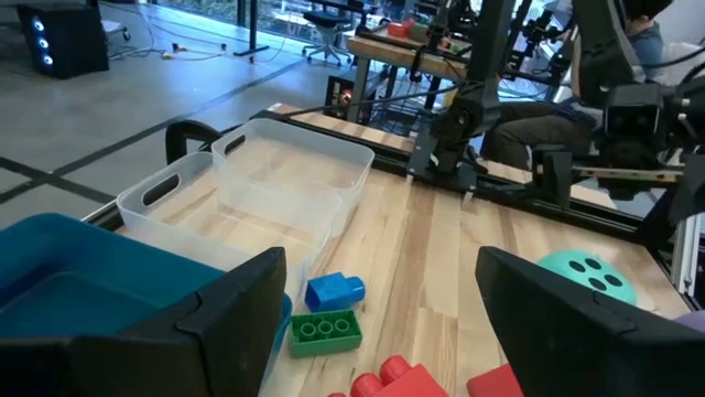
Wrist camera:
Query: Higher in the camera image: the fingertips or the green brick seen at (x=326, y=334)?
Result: the fingertips
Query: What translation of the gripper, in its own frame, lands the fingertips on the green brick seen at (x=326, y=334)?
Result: left by 3.6 cm, down by 16.8 cm, forward by 16.7 cm
